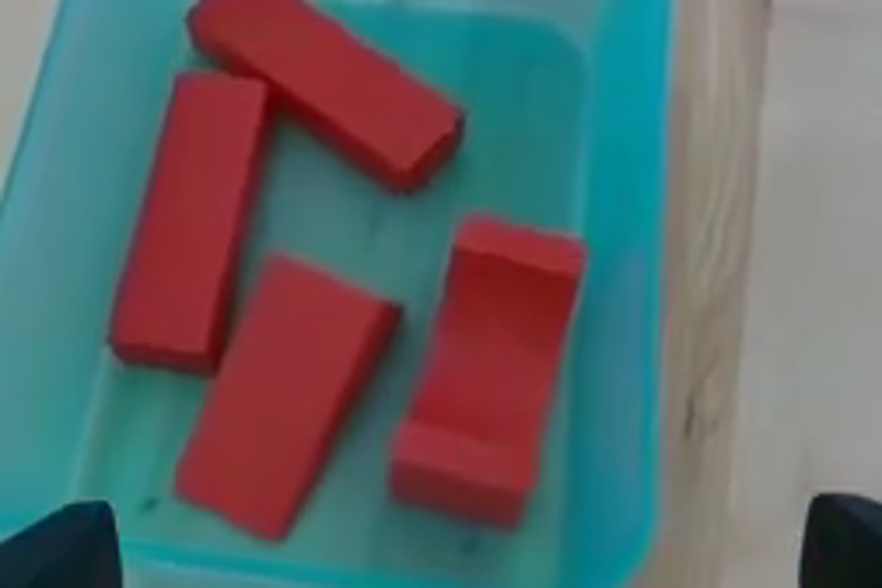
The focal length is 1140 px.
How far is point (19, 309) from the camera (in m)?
0.22
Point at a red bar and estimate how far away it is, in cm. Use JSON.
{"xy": [369, 110], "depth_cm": 28.2}
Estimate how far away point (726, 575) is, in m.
0.25
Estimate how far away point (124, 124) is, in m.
0.27
